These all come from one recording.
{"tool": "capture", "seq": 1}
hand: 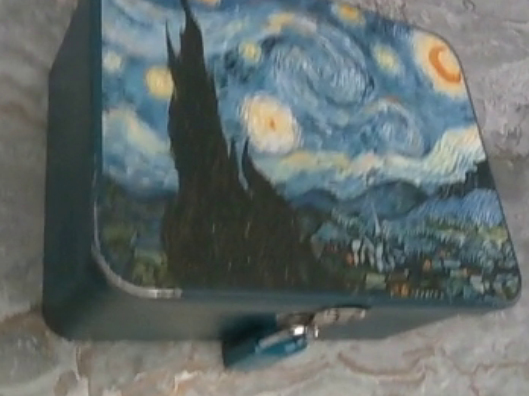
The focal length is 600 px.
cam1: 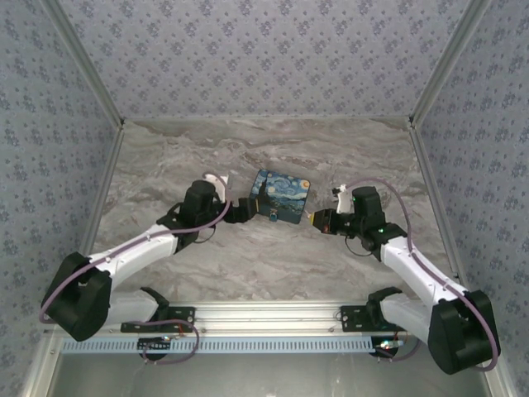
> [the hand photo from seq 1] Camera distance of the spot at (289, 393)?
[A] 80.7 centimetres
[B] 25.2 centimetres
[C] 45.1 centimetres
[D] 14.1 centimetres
[B]
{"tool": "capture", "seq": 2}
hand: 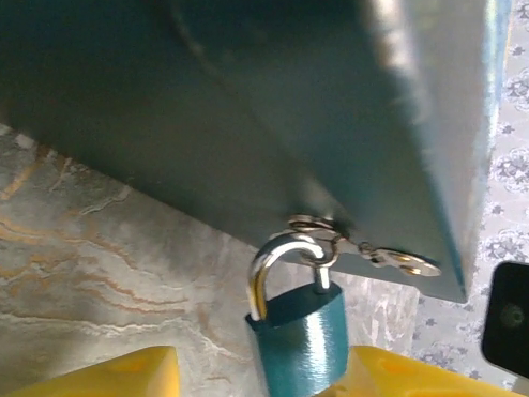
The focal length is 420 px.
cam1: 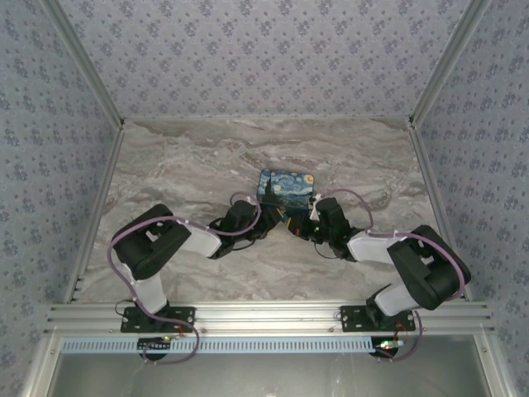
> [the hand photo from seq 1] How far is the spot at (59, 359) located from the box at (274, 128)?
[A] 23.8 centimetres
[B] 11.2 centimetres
[B]
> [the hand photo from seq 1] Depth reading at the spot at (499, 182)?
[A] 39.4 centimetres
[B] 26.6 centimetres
[A]
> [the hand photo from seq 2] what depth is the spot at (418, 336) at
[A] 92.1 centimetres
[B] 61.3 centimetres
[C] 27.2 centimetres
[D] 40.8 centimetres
[B]
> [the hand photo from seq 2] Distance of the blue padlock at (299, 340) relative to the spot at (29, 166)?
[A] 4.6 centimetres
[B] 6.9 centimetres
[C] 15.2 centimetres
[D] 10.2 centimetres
[B]
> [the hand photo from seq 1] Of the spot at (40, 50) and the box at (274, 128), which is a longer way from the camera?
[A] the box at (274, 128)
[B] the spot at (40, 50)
[B]
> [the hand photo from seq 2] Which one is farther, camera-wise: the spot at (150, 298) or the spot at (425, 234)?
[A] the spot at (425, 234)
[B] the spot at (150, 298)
[B]
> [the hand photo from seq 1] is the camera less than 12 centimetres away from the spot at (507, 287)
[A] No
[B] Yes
[A]
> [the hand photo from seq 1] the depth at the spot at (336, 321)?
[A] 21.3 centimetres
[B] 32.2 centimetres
[A]
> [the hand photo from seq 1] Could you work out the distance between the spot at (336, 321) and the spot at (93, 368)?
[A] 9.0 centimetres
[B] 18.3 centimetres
[A]
